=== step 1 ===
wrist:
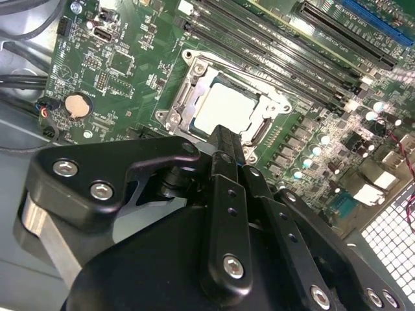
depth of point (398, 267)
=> 20 cm
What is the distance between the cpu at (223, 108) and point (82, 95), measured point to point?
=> 12 cm
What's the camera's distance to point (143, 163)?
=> 9 cm
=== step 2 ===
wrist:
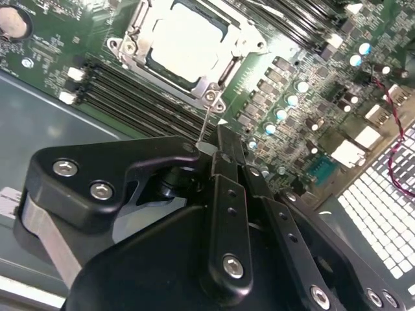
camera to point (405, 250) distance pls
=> 15 cm
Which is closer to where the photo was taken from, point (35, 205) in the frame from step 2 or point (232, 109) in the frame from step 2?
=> point (35, 205) in the frame from step 2
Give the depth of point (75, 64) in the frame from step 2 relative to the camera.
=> 18 cm
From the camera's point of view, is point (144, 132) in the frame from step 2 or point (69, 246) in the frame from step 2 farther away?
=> point (144, 132) in the frame from step 2
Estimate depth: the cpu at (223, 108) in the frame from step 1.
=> 22 cm
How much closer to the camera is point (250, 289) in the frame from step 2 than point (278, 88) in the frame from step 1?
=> 16 cm
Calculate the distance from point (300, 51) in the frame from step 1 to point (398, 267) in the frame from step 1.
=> 19 cm
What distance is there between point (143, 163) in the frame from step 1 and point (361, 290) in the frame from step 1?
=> 8 cm
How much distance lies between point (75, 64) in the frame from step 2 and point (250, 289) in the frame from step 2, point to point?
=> 19 cm
